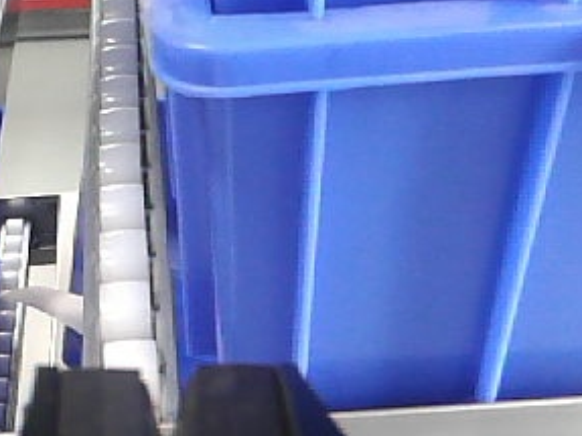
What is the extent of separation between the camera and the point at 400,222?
0.324 m

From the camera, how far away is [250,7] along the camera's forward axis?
0.274 metres

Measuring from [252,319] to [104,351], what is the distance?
9.7 cm

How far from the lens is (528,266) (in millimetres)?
340

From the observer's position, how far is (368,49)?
0.265m

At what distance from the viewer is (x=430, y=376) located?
1.225 ft

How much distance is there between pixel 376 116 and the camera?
295 mm

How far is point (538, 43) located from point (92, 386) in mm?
193

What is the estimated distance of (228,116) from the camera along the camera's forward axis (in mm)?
286

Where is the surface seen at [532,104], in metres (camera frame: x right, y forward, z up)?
(0.068, 0.298, 0.033)

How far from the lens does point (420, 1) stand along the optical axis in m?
0.277

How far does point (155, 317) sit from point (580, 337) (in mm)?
177

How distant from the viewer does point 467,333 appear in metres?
0.360

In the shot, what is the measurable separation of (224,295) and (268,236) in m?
0.036

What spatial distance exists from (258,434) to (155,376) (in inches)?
12.21

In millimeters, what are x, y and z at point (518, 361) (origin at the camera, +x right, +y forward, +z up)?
(79, 371, -50)

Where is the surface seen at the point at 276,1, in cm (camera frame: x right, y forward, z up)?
(-0.4, 27.3, 5.9)

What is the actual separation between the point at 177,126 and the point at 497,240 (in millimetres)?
110
